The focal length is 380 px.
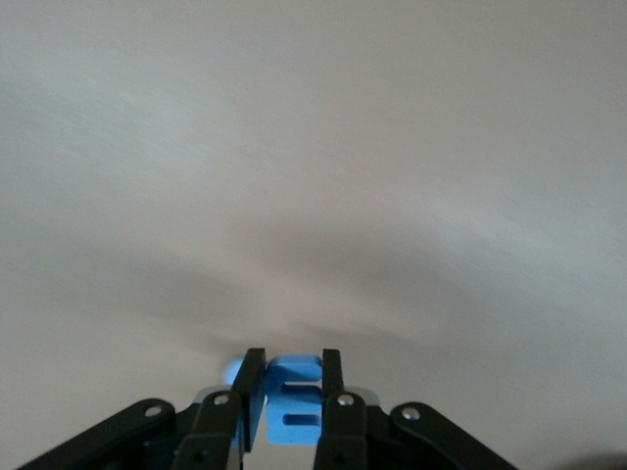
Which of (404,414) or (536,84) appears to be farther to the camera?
(536,84)

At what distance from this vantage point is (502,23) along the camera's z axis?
0.214m

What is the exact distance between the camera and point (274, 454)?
0.236m

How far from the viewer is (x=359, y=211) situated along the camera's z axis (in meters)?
0.222

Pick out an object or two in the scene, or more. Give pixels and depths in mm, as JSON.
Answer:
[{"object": "blue letter", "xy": [294, 397], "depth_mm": 149}]

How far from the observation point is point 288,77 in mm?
209

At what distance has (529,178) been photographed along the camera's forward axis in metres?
0.227

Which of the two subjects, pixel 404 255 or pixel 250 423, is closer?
pixel 250 423

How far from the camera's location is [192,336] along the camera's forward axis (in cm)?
22.3

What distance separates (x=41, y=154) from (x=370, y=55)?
7.42 inches

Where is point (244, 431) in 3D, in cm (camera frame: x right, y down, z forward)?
(-2.4, 6.3, 12.4)

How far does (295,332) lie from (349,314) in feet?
0.112

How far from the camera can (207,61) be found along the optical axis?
205mm

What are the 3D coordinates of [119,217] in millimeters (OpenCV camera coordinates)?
(-111, -12, 212)

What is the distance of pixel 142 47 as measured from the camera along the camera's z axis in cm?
20.2

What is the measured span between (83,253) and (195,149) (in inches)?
3.40

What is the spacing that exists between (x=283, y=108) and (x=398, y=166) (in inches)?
2.88

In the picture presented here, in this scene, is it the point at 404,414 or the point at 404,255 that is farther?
the point at 404,255
